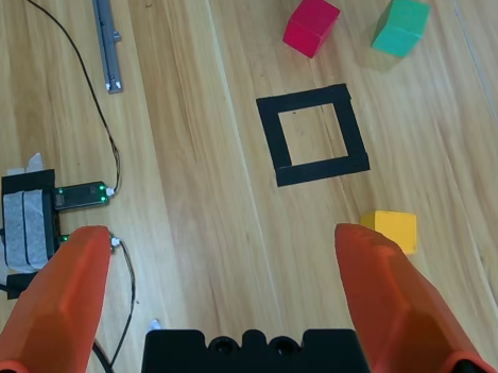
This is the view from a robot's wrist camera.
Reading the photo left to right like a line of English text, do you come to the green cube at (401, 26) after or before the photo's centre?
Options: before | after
after
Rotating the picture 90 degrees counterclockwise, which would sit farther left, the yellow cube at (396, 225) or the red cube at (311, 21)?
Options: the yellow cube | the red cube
the red cube
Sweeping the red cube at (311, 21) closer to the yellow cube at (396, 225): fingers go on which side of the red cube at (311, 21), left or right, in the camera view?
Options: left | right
left
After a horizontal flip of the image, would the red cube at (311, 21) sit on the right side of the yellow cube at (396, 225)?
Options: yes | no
yes
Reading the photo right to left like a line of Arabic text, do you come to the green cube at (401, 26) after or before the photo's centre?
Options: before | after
before
